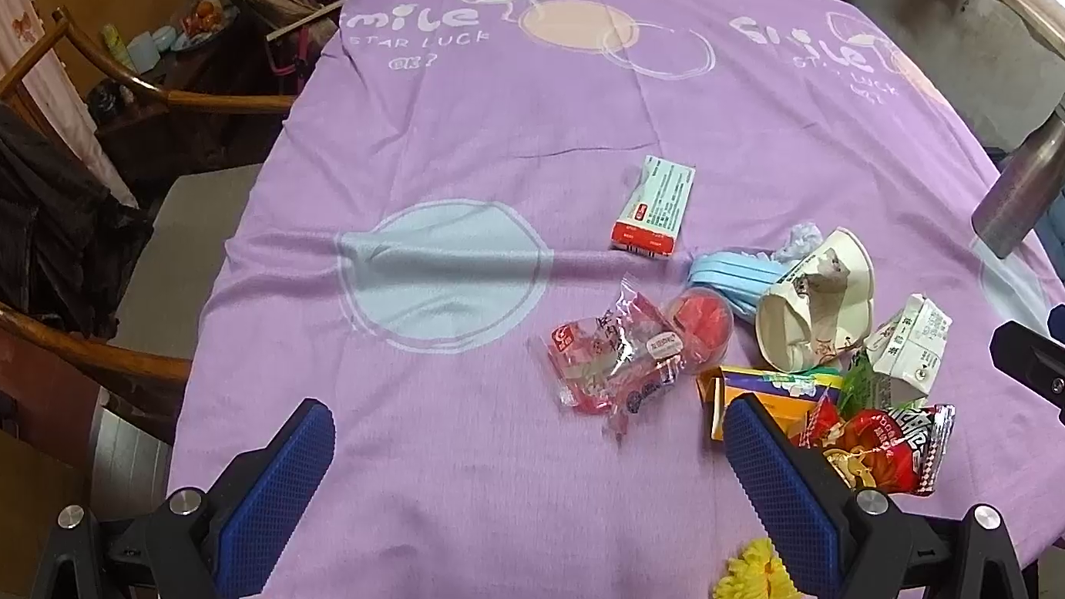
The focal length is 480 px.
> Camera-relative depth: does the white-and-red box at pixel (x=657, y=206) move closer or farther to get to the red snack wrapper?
closer
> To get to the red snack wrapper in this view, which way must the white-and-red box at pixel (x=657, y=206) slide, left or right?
right
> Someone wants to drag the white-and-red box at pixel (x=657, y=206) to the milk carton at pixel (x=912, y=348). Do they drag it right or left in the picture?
right
